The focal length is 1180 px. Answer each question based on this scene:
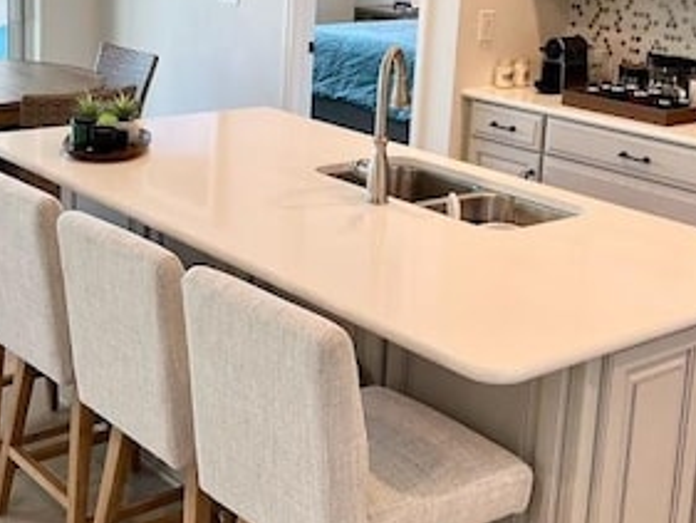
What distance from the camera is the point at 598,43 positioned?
4.93 m

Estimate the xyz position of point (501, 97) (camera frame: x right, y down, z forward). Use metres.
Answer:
(0.60, -0.64, 4.63)

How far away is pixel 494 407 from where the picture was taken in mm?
2437

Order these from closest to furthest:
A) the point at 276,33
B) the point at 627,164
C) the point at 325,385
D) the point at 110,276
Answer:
the point at 325,385, the point at 110,276, the point at 627,164, the point at 276,33

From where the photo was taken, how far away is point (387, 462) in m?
2.29

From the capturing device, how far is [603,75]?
4.94m

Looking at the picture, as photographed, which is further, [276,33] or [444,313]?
[276,33]

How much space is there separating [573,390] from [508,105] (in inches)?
97.7

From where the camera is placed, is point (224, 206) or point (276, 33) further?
point (276, 33)

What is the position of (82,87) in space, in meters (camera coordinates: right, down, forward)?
(-1.11, -0.73, 4.87)

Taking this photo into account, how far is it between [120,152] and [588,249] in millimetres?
1308

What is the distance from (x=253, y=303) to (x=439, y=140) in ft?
9.30

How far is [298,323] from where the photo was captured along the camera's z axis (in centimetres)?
195

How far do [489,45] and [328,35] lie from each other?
230cm

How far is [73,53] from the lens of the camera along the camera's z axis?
6649 millimetres

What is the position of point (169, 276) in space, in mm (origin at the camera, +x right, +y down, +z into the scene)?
(-347, 28, 2294)

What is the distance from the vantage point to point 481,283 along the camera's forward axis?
2.36m

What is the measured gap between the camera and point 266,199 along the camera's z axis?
2.88 m

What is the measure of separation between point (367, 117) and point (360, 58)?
0.35m

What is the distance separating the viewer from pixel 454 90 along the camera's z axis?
467cm

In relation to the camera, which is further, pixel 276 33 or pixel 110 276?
pixel 276 33

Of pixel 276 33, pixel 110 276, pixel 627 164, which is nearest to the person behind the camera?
pixel 110 276

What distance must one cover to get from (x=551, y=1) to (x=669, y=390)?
2.85 m
